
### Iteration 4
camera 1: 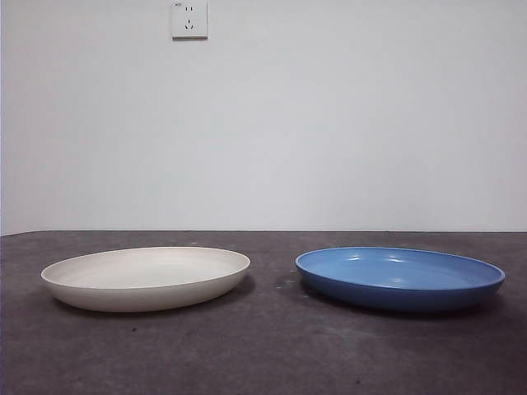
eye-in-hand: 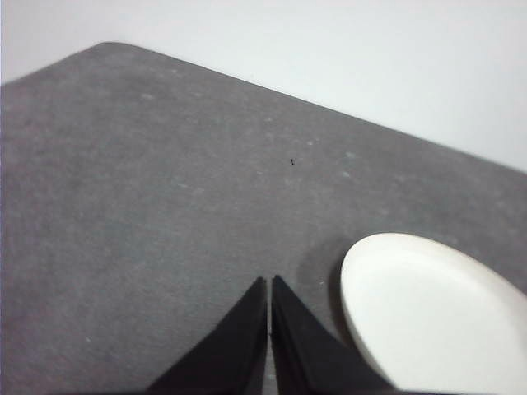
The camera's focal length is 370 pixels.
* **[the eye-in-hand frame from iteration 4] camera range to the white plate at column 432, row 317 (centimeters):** 32

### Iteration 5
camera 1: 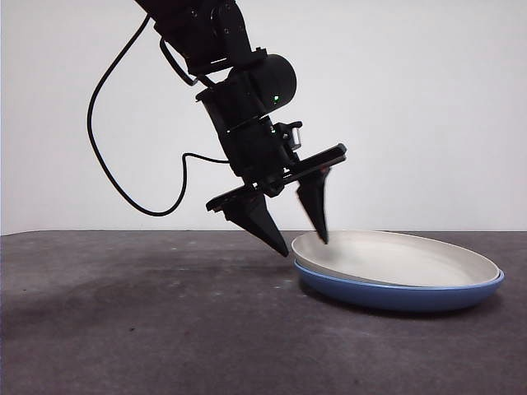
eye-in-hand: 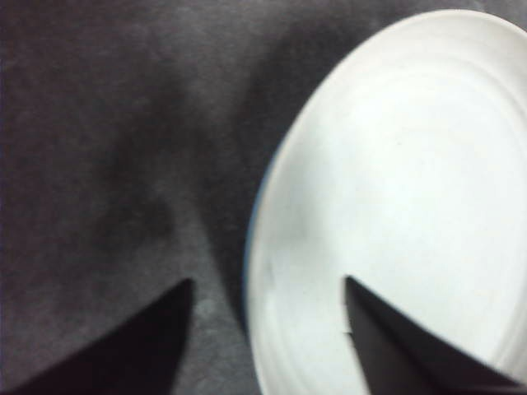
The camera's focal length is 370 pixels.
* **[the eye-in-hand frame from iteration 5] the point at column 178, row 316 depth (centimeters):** 10
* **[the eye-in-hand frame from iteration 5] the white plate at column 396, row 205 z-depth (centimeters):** 15
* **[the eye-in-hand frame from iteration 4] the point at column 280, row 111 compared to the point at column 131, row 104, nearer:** point at column 131, row 104
